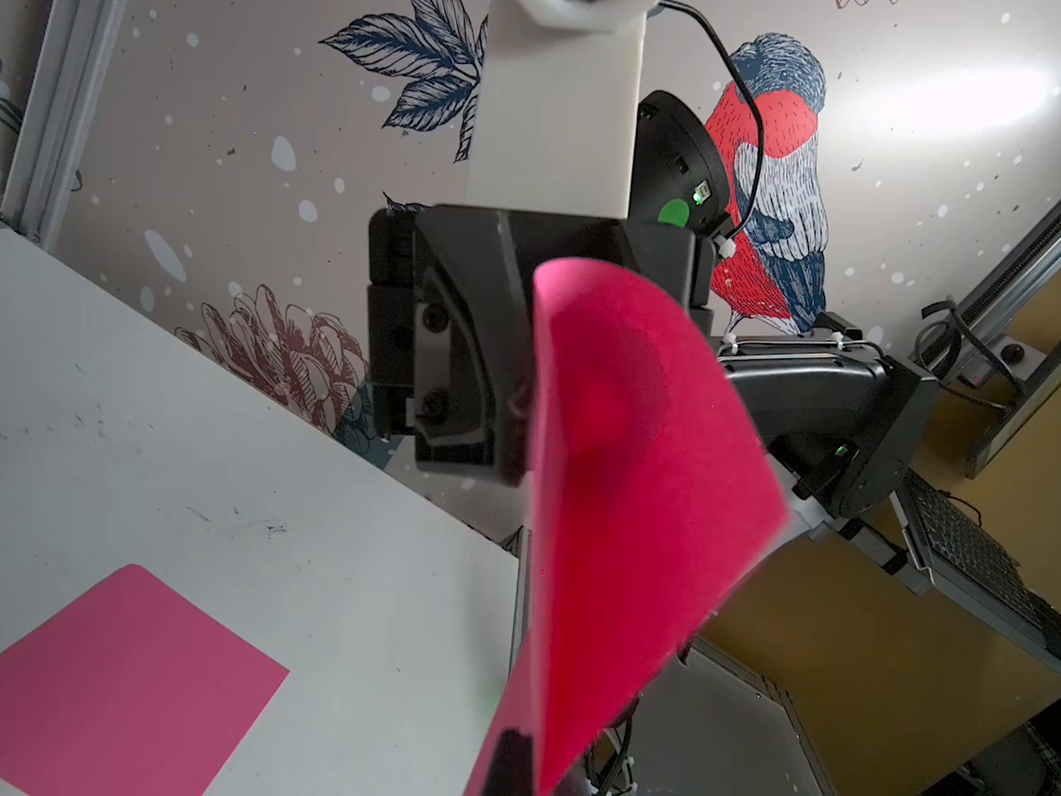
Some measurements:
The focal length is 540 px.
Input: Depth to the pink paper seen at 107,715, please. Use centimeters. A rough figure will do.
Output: I'd estimate 34 cm.
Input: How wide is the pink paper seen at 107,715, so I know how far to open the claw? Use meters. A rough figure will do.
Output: Looks like 0.14 m.
